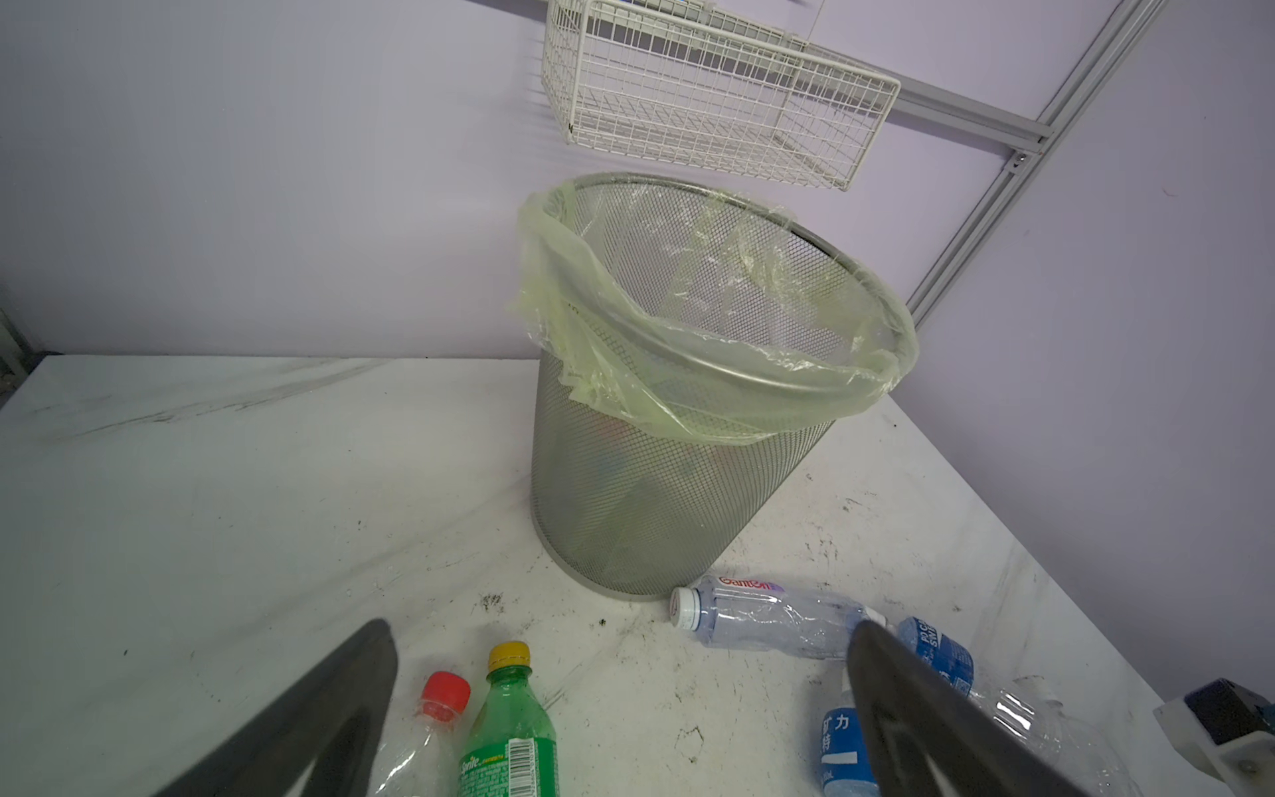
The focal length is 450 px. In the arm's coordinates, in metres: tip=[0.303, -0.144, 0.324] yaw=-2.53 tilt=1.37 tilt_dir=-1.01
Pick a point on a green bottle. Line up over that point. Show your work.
Green bottle: at (510, 731)
Spot straight below the gripper: below the picture
Offset right in the picture ~ -0.010 m
Offset up in the picture ~ 0.055 m
Picture right, in the arm's axes = (cos(yaw), sin(yaw)) = (cos(-2.53), sin(-2.53)) = (-0.819, -0.574)
Picture up, in the arm's axes = (-sin(yaw), cos(yaw)) = (0.574, -0.819)
Move = offset right * picture right + offset up * picture up = -0.010 * (-0.819, -0.574) + 0.055 * (0.574, -0.819) = (0.040, -0.039) m
Goal = tip + move = (0.303, -0.144) + (0.040, -0.039) = (0.343, -0.183) m
Length of the move = sqrt(0.040**2 + (-0.039)**2) = 0.056 m
Already lined up (within 0.02 m)? 0.056 >= 0.02, so no
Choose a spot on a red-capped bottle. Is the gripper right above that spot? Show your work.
Red-capped bottle: at (442, 696)
Spot straight below the gripper: below the picture
Offset right in the picture ~ -0.058 m
Offset up in the picture ~ 0.077 m
Picture right, in the arm's axes = (cos(yaw), sin(yaw)) = (cos(-2.53), sin(-2.53)) = (-0.819, -0.574)
Picture up, in the arm's axes = (-sin(yaw), cos(yaw)) = (0.574, -0.819)
Move = offset right * picture right + offset up * picture up = -0.058 * (-0.819, -0.574) + 0.077 * (0.574, -0.819) = (0.092, -0.030) m
Goal = tip + move = (0.303, -0.144) + (0.092, -0.030) = (0.395, -0.174) m
Length of the move = sqrt(0.092**2 + (-0.030)**2) = 0.097 m
Lined up (within 0.02 m)? 0.097 >= 0.02, so no
